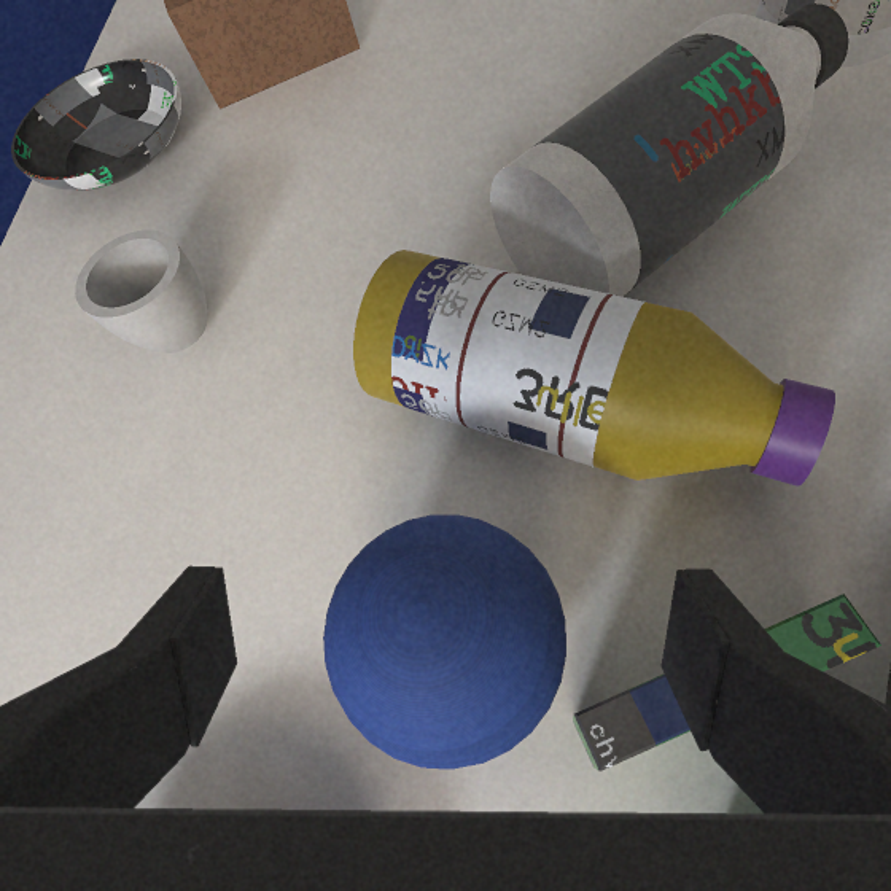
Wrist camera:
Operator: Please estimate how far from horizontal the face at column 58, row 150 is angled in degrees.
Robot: 33
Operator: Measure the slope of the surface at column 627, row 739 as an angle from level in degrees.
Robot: 0
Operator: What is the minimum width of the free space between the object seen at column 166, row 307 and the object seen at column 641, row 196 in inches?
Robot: 5.1
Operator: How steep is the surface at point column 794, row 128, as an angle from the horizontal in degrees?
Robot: 75
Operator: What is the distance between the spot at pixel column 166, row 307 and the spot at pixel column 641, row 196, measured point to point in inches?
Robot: 7.4
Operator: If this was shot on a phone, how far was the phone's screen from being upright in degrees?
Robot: 62
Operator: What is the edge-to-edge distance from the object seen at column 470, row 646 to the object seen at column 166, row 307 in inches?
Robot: 5.7
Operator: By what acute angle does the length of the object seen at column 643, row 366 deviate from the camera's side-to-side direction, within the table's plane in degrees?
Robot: 24
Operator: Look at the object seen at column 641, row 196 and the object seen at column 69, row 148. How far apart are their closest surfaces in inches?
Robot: 7.8
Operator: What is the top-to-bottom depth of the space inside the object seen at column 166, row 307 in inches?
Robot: 1.3
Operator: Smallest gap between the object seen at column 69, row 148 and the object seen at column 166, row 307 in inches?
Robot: 3.0
